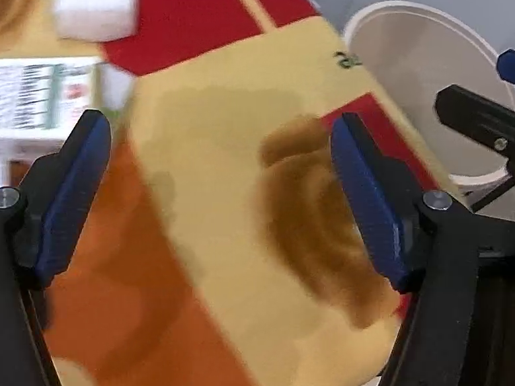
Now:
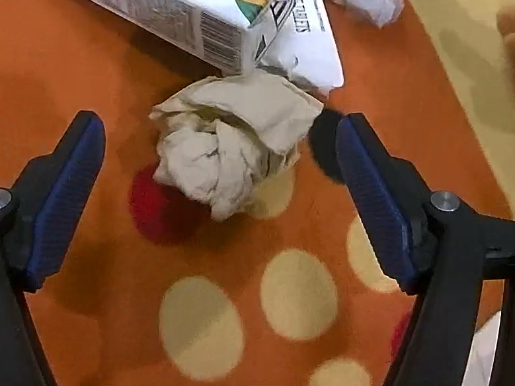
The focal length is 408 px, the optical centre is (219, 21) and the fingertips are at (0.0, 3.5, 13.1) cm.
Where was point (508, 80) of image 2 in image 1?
[261, 220]
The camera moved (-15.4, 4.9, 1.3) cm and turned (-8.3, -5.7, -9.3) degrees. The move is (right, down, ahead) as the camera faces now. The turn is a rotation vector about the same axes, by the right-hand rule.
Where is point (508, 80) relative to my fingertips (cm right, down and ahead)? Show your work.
Match in image 1: (261, 220)
Lens distortion: too large to triangulate
Depth ≈ 21.1 cm
Right of the camera ≈ 18.4 cm
Down from the camera ≈ 3.8 cm
Offset = (right, down, depth) - fingertips = (18.4, 3.8, 21.1) - (0.0, 3.5, 13.1) = (18.4, 0.3, 8.0) cm
Would the fingertips close on that exact spot? no
